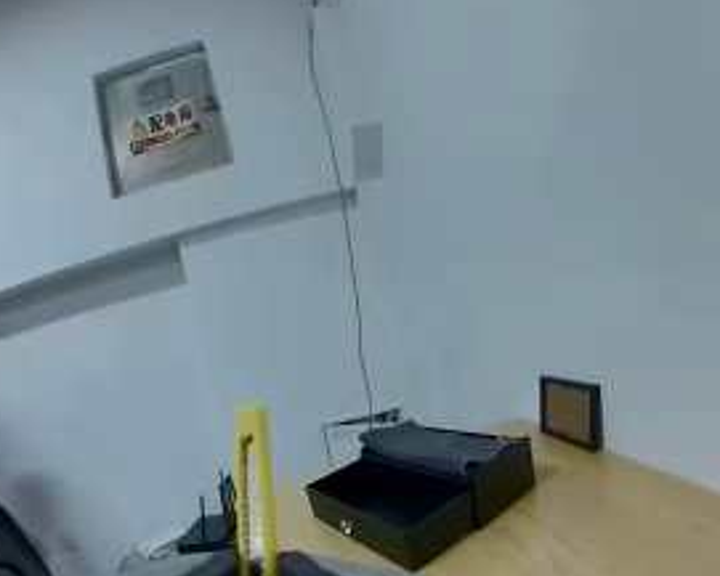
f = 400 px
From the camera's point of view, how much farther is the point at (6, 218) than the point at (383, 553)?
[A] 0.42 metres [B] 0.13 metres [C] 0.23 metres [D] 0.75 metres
[D] 0.75 metres

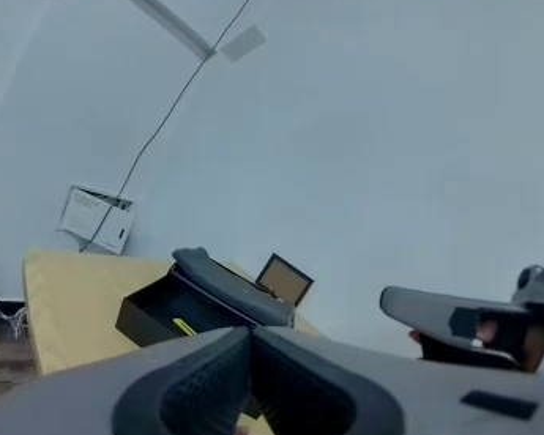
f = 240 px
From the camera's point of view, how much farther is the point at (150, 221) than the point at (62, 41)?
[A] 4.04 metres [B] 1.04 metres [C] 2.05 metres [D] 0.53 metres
[D] 0.53 metres

